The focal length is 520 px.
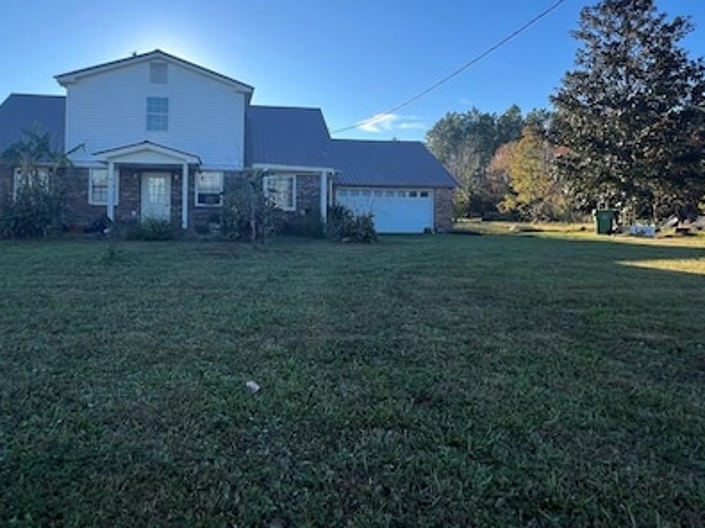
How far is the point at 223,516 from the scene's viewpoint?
250 cm

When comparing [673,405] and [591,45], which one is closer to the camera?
[673,405]

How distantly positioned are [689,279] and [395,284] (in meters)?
5.72

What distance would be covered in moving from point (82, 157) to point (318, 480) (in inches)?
716

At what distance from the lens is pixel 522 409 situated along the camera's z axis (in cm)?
392

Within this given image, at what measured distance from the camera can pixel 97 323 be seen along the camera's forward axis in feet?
18.2

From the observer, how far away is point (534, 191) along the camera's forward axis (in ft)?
117

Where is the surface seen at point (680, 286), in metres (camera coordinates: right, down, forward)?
(5.38, 0.29, 9.58)

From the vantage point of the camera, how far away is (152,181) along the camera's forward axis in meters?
18.3

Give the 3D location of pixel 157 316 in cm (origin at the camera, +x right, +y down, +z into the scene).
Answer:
(-229, 60, 600)

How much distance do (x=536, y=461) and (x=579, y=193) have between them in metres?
28.0

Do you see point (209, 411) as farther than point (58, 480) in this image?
Yes

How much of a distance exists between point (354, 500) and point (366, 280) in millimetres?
6427

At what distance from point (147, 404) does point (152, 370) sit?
702mm

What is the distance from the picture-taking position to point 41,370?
13.5 ft

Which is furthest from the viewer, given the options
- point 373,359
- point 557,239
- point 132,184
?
point 557,239

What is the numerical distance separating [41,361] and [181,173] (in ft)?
49.8

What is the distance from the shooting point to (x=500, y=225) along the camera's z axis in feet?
106

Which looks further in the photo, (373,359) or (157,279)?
(157,279)

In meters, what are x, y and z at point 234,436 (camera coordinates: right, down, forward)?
(-0.73, 1.03, 3.25)

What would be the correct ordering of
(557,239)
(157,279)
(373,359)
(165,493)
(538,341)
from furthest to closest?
1. (557,239)
2. (157,279)
3. (538,341)
4. (373,359)
5. (165,493)

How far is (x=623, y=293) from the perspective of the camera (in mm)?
8647

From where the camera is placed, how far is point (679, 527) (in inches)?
106
